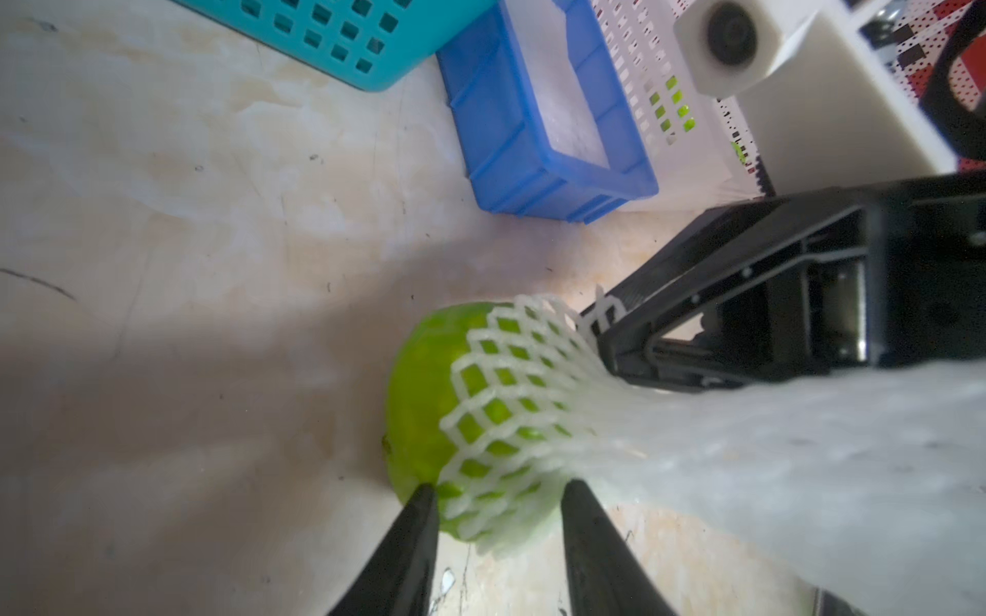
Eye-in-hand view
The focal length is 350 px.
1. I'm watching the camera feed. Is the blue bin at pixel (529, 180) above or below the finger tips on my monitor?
above
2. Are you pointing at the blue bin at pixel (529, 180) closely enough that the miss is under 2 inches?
no
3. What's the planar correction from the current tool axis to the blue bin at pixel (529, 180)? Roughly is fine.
right by 2 centimetres; up by 6 centimetres
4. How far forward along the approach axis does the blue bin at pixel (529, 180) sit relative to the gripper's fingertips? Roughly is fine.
around 13 centimetres
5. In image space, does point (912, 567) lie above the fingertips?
no
